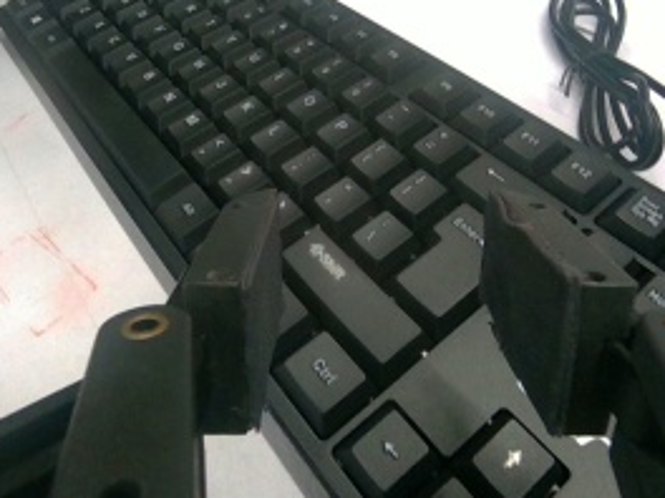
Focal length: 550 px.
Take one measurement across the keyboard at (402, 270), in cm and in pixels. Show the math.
Real size ~ 13.4 cm
Edge pixels: (288, 465), (504, 99)
Size in the image = sqrt((504 - 288)**2 + (465 - 99)**2) = 425 px
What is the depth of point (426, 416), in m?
0.13
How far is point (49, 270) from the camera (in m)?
0.19
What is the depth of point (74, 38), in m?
0.26
